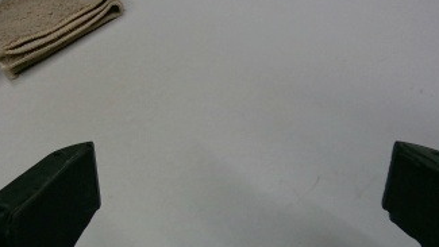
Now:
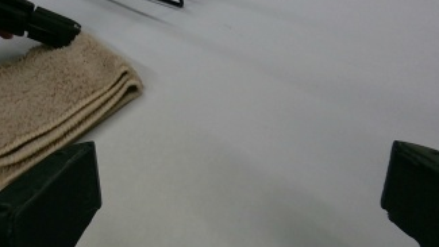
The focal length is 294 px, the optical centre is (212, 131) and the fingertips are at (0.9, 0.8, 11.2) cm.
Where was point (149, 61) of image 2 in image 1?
out of view
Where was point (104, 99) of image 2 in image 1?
[91, 15]
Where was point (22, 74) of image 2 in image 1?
[27, 3]
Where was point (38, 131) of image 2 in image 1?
[37, 34]
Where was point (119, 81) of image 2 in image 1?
[104, 2]
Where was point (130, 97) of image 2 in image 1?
[113, 16]
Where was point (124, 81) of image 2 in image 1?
[108, 2]
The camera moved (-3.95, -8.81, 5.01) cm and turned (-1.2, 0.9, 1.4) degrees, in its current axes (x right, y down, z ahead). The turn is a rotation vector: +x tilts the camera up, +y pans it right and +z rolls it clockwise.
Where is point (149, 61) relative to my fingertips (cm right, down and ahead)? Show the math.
In image 1: out of view, so can't triangulate
Depth ~ 25.4 cm
Right of the camera = (x - centre x) * depth / focal length = (149 - 212) * 25.4 / 294 = -5.4 cm
Down from the camera = (y - centre y) * depth / focal length = (61 - 131) * 25.4 / 294 = -6.0 cm
Offset = (right, down, depth) - fingertips = (-5.4, -6.0, 25.4) - (0.9, 0.8, 11.2) = (-6.3, -6.8, 14.2) cm
Between the fingers? no
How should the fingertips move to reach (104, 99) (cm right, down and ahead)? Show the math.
In image 1: (91, 15)
Lens distortion: small
With the camera's turn undone = (91, 15) rotated by (1.2, -0.9, -1.4) degrees = (82, 10)
Parallax in y = 10 - 99 = -89 px
Pixels from centre = 10 - 131 = -121 px
Depth = (focal length * move down - pixels from centre * move ahead) / parallax = (294 * (-8.81) - (-121) * 5.01) / (-89) = (-2590.14 - (-606.21)) / (-89) = -1983.93 / (-89) = 22.3 cm
Right of the camera = (x - centre x) * depth / focal length = (104 - 212) * 22.3 / 294 = -8.2 cm
Down from the camera = (y - centre y) * depth / focal length = (99 - 131) * 22.3 / 294 = -2.4 cm
Offset = (right, down, depth) - fingertips = (-8.2, -2.4, 22.3) - (0.9, 0.8, 11.2) = (-9.1, -3.2, 11.1) cm
Between the fingers? no
